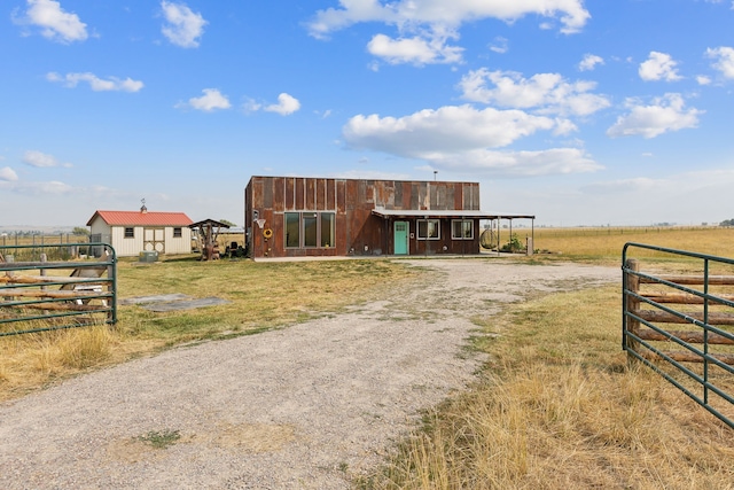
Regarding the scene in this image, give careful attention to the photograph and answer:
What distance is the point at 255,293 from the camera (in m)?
13.0

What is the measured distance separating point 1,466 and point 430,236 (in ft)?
88.8

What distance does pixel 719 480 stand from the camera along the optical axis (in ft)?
10.2

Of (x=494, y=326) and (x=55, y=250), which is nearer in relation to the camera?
(x=494, y=326)

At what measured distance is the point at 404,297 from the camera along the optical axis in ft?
38.8

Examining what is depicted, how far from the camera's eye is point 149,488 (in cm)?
307

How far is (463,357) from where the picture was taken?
6141mm

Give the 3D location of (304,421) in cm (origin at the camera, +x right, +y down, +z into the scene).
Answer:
(-57, 162, 412)

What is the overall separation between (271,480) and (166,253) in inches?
1536

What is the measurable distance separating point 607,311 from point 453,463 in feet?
24.4

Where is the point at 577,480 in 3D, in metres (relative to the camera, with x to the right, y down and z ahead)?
(1.49, 1.67, 3.19)

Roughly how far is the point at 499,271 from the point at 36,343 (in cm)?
1557

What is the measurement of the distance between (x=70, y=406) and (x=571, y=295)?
11011mm

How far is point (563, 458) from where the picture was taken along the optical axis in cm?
341

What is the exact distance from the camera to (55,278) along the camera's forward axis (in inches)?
350

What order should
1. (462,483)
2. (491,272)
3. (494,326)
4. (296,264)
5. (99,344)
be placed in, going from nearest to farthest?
1. (462,483)
2. (99,344)
3. (494,326)
4. (491,272)
5. (296,264)

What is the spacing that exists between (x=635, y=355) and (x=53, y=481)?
6191mm

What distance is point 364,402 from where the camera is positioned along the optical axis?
4582 millimetres

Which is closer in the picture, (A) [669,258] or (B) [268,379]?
(B) [268,379]

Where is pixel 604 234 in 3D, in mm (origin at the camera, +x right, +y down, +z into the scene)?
(37755, -1638, 71375)

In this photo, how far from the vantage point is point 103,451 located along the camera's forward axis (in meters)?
3.60

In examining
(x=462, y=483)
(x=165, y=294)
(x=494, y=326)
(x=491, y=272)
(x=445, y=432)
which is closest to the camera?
(x=462, y=483)

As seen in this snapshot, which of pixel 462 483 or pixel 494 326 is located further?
pixel 494 326
